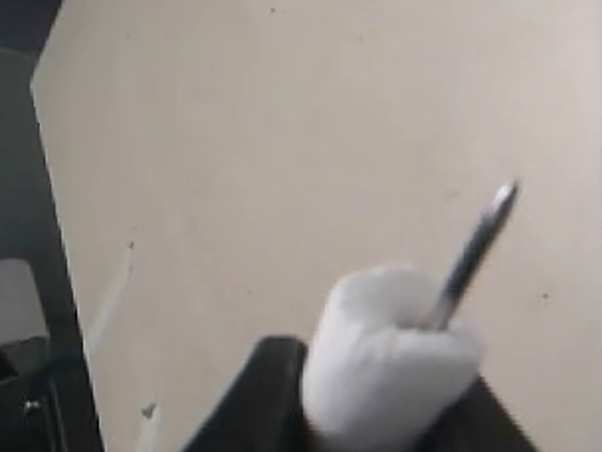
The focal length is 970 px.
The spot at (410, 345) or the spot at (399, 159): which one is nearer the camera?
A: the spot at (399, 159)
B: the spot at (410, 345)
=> B
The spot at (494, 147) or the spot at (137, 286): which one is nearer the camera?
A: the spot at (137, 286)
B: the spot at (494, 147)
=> B
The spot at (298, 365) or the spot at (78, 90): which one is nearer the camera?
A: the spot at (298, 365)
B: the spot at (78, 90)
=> A
